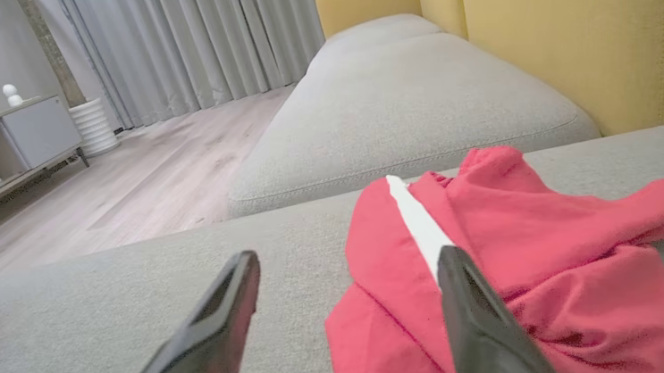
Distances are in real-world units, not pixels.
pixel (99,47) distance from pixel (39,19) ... 0.6 meters
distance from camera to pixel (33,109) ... 2.6 meters
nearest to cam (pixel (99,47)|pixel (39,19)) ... Pixel (39,19)
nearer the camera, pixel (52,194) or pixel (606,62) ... Pixel (606,62)
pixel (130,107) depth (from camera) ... 3.9 meters
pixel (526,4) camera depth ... 0.9 meters
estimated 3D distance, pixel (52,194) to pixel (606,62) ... 2.8 meters
